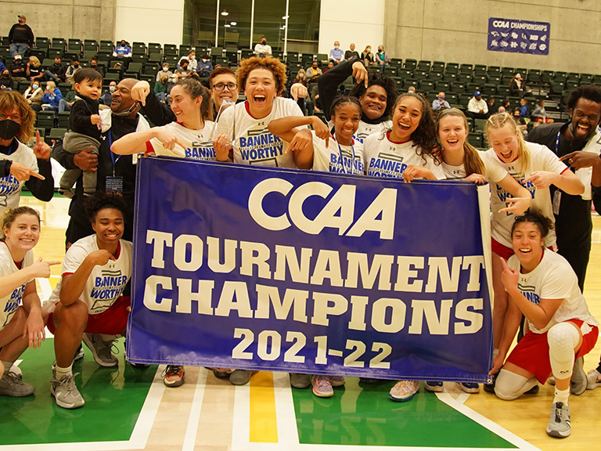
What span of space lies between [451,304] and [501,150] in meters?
1.00

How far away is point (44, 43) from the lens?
2030 centimetres

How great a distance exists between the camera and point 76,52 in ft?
66.2

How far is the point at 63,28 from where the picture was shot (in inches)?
869

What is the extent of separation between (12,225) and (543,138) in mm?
3374

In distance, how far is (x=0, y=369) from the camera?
3400 mm

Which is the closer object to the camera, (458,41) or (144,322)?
(144,322)

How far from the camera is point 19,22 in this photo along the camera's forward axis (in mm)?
20215

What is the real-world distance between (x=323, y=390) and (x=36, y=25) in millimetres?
21741

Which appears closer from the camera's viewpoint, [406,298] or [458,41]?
[406,298]

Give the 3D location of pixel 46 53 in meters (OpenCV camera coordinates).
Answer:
(-7.54, -5.12, 19.54)

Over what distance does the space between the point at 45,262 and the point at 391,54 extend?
66.7ft

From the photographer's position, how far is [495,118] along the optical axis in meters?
3.88

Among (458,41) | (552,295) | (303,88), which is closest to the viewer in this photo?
(552,295)

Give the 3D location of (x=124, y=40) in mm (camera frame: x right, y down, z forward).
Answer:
(-5827, -6164, 21689)

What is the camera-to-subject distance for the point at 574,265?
4.10m

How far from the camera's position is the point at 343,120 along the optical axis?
12.3 feet

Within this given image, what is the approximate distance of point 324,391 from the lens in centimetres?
382

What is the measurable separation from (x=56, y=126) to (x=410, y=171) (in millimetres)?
13908

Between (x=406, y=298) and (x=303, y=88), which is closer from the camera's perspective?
(x=406, y=298)

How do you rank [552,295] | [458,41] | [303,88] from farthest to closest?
[458,41] > [303,88] > [552,295]

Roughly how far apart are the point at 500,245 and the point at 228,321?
5.76 feet

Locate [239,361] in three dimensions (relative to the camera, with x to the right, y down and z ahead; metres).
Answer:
(-0.36, 0.81, 3.84)
